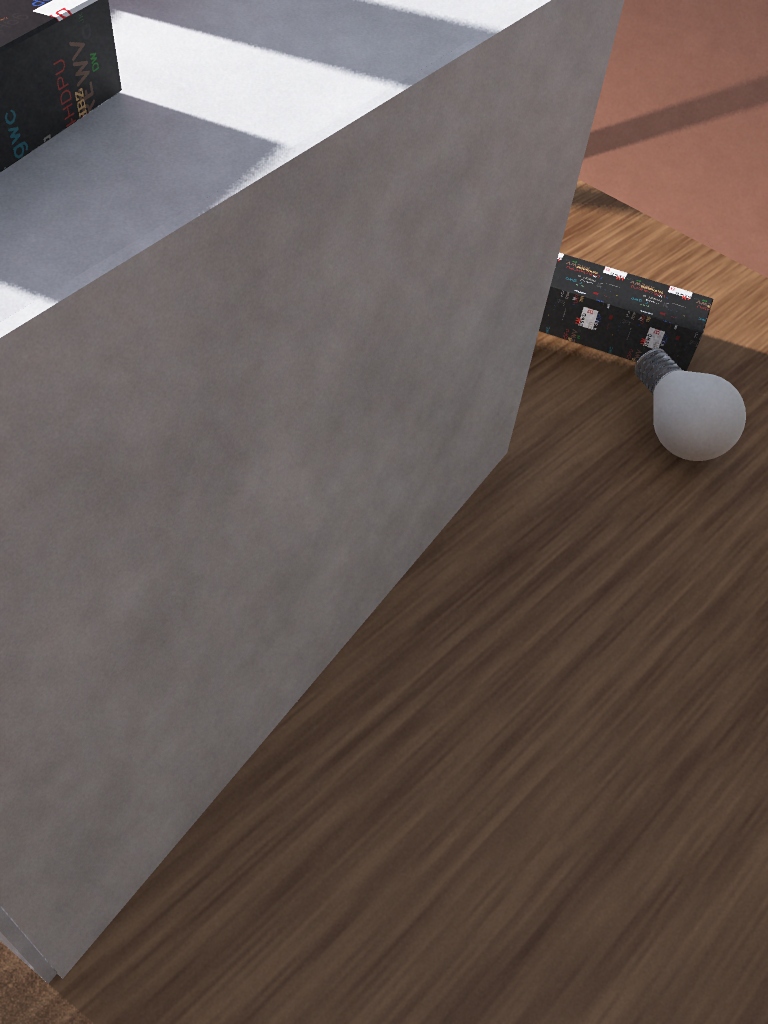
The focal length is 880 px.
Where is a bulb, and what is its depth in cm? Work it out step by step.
Position in the image: (691, 408)
Edges: (665, 447), (701, 373)
Apparent size = √((701 - 665)² + (447 - 373)²) = 82 px
Real size ≈ 5.4 cm
Distance from the camera = focal length × real size / apparent size = 880 × 5.4 / 82 = 58.0 cm
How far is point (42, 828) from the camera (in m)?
0.297
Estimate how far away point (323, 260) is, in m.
0.275
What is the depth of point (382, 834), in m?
0.427
